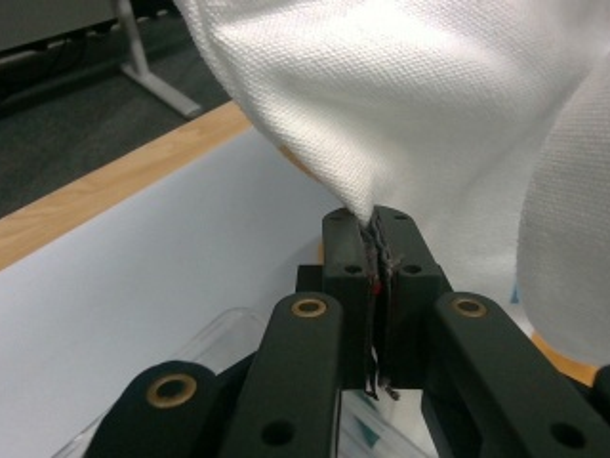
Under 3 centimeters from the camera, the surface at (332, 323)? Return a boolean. false
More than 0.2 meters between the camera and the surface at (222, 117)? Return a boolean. true
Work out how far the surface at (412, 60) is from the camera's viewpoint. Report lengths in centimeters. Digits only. 11.0
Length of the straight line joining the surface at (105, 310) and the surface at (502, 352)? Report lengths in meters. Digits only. 0.283
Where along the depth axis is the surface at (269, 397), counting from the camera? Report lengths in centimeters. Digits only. 5.5
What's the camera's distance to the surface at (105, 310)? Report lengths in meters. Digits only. 0.288
